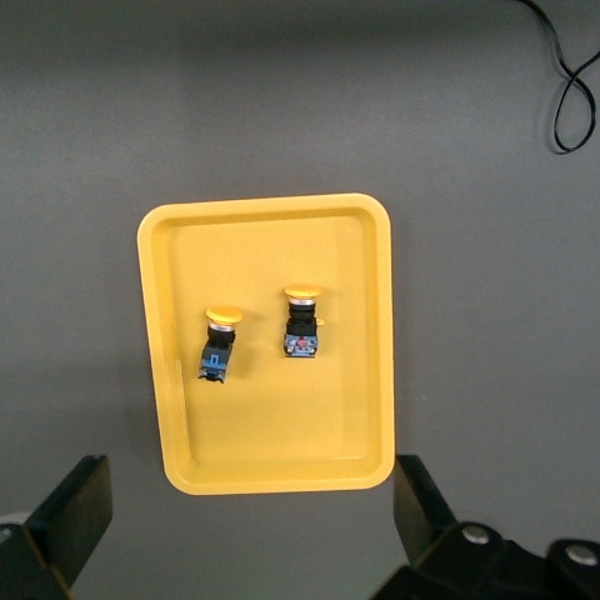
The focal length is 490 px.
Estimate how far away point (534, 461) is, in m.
0.57
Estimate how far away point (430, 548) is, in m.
0.11
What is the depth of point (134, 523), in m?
0.61
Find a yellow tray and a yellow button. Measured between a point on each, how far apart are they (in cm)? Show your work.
Yellow tray: at (291, 424), depth ≈ 57.4 cm
Yellow button: at (223, 315), depth ≈ 52.6 cm
Gap in the image plane ≈ 15.1 cm
Depth gap = 57.4 - 52.6 = 4.8 cm
Straight-line distance = √(gap in the image plane² + depth gap²) = √(15.1² + 4.8²) = 15.8 cm
